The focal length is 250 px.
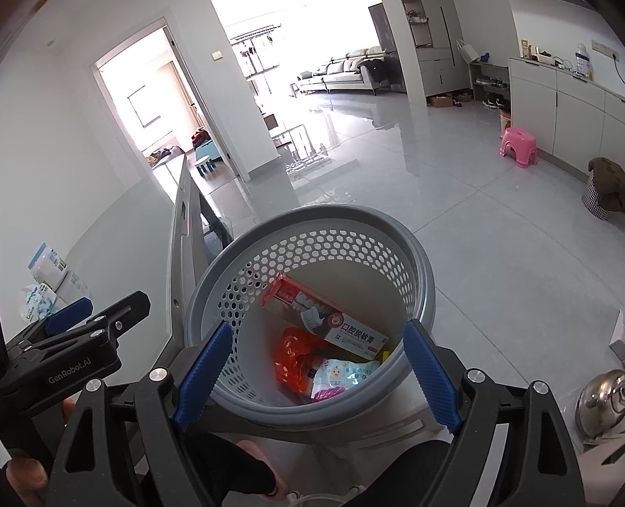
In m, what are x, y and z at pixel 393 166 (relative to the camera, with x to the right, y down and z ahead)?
(0.607, -0.664, 1.762)

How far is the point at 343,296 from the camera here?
0.364 metres

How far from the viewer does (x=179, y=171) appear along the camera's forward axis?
710 millimetres

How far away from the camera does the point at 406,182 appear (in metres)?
1.572

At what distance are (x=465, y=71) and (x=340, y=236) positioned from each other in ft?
13.431

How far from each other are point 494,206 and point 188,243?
1504mm

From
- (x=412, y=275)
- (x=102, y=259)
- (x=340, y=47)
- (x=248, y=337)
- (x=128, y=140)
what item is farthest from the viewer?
(x=340, y=47)

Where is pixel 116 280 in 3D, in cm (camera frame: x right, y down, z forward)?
(-35.8, 4.6, 35.5)

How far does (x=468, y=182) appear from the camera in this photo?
1.370 m

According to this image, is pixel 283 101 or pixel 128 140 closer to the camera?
pixel 128 140

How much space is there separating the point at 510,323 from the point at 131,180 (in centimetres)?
290.4

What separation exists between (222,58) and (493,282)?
254.9cm

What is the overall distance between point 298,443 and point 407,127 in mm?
2721

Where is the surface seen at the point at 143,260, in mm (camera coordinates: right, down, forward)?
(-291, 8, 362)

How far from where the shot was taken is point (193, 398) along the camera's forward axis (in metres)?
0.069

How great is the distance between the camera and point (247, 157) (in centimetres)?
230.2

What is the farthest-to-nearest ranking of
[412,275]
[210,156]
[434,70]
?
1. [210,156]
2. [434,70]
3. [412,275]

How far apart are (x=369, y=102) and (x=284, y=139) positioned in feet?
5.220

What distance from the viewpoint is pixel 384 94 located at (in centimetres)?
361.2

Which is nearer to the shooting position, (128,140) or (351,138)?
(128,140)

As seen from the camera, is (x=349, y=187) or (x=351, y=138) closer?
(x=349, y=187)

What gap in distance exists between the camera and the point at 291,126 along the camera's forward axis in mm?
3477

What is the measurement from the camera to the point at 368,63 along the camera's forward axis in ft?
10.719
